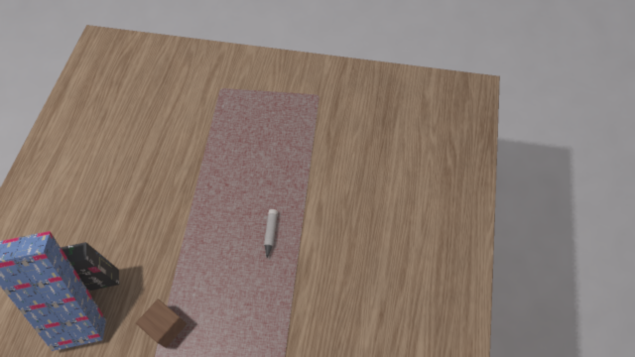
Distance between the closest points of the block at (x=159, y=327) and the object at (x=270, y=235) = 17.9 cm
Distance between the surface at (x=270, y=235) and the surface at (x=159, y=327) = 24.9 cm
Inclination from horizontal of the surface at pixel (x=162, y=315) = 0°
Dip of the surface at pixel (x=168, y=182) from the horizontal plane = 0°
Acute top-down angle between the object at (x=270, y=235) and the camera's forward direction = 9°
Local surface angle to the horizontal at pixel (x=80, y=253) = 3°
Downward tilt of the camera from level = 62°
